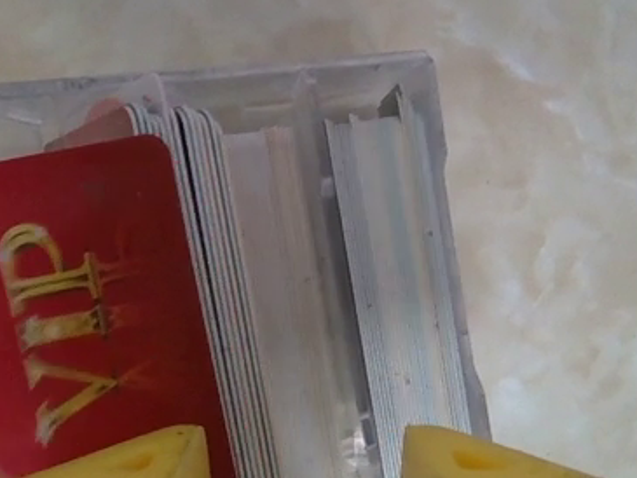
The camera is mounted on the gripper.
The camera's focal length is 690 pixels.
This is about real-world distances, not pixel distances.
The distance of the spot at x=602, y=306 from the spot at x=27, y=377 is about 0.20 m.
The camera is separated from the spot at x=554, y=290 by 0.23 m.
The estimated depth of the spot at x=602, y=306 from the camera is 0.24 m.
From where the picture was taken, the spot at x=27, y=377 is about 0.10 m away.
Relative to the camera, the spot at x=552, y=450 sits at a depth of 0.23 m.
